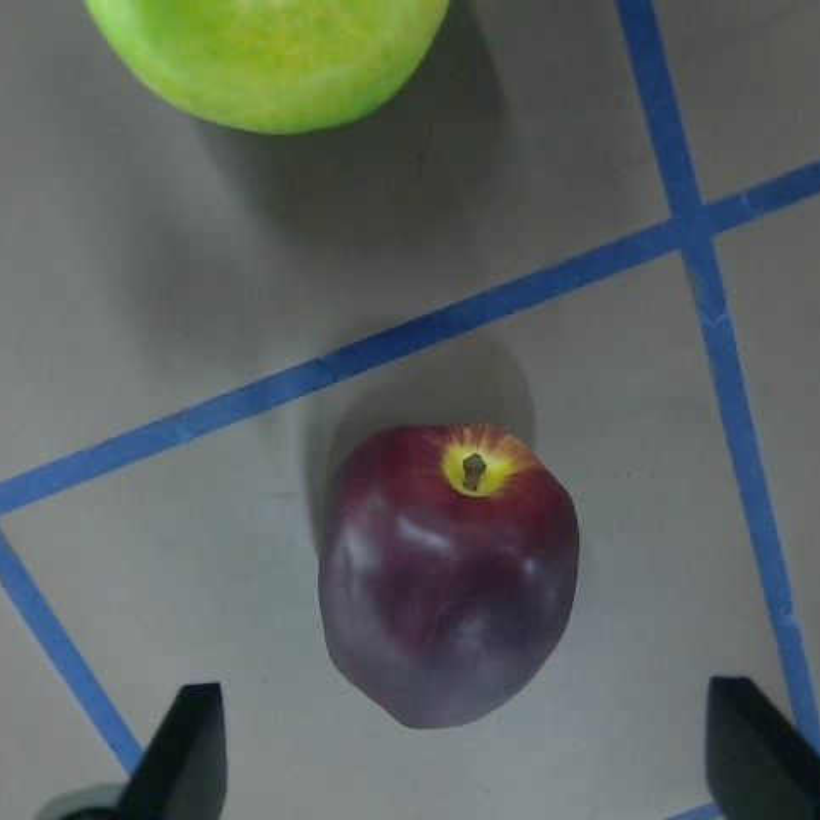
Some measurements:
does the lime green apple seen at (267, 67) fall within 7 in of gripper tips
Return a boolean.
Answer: True
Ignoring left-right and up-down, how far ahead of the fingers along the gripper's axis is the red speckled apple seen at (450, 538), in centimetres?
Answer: 4.9 cm.
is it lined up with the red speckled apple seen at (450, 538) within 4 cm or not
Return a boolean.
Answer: True
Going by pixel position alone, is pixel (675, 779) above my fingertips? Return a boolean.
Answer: False.
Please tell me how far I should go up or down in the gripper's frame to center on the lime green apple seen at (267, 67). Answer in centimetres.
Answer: Up 12.7 cm.
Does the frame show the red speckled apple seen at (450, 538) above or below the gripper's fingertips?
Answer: Above.
